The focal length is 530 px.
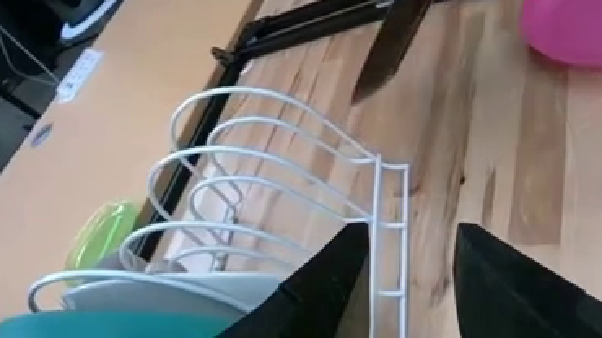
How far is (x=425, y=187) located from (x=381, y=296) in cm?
11.8

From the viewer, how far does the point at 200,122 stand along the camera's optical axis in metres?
0.876

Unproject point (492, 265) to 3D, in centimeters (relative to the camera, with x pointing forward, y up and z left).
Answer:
(8.1, -1.5, -3.0)

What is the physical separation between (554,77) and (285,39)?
465 mm

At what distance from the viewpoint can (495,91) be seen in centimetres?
53.7

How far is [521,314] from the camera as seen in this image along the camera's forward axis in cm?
6.9

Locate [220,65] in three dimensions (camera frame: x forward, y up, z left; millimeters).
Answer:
(987, 192, 147)

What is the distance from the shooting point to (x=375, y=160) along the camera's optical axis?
1.932 ft

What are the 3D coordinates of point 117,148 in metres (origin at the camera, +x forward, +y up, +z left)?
(1.047, 0.040, 0.350)

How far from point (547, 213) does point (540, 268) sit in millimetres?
387

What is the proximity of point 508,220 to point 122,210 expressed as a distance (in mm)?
626

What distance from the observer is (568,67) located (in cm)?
49.6

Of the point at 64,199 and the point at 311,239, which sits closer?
the point at 311,239

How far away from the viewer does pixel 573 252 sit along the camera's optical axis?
395 mm

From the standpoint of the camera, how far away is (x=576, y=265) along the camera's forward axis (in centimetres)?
38.8

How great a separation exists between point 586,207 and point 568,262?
0.164 feet

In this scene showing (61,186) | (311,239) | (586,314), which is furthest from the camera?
(61,186)

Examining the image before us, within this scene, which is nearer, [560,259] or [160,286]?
[160,286]

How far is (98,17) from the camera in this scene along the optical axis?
202.9 cm

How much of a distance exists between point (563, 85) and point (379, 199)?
0.703 ft

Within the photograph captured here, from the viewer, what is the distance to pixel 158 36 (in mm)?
1302

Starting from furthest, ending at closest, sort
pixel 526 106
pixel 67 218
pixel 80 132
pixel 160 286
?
pixel 80 132 → pixel 67 218 → pixel 526 106 → pixel 160 286

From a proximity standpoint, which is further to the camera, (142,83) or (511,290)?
(142,83)
